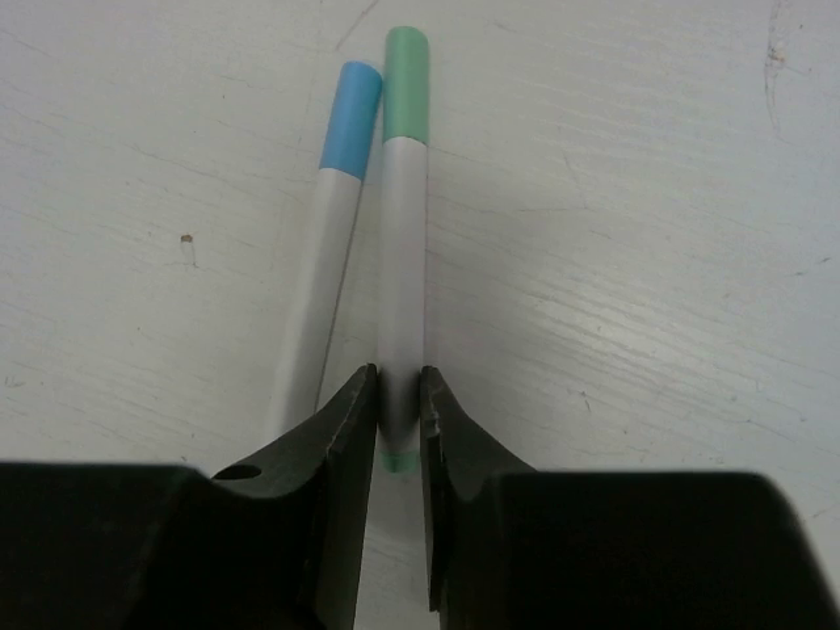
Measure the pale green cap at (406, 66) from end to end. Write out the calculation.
Actual span ≈ 3.1 cm
Endpoints: (406, 26), (406, 135)
Apparent span = 135 - 26 = 109 px
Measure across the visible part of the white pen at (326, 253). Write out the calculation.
Actual span ≈ 1.3 cm
Endpoints: (304, 249), (346, 258)
Apparent span = sqrt((346 - 304)^2 + (258 - 249)^2) = 43 px
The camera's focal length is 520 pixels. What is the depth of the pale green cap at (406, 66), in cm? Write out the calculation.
Depth = focal length * actual span / apparent span = 520 * 3.1 / 109 = 14.8 cm
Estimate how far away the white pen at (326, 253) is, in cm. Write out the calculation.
Depth = focal length * actual span / apparent span = 520 * 1.3 / 43 = 15.7 cm
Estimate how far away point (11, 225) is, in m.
0.164
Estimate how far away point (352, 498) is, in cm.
9.2
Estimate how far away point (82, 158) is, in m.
0.160
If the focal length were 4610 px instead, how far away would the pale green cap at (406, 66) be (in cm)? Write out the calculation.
Depth = focal length * actual span / apparent span = 4610 * 3.1 / 109 = 131.1 cm
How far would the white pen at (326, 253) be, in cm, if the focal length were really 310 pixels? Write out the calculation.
Depth = focal length * actual span / apparent span = 310 * 1.3 / 43 = 9.4 cm
